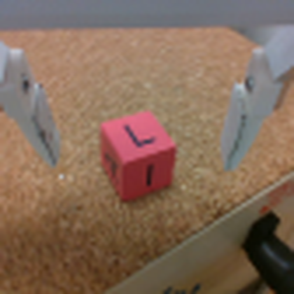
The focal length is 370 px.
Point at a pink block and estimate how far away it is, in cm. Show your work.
Location: (141, 155)
Edges: (138, 113), (138, 194)
Span in the image = 194 - 113 = 81 px
Physical span ≈ 4.8 cm
Depth = focal length × physical span / span in the image = 370 × 4.8 / 81 = 21.9 cm
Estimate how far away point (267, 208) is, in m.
0.263
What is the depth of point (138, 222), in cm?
21.3
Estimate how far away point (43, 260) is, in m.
0.194
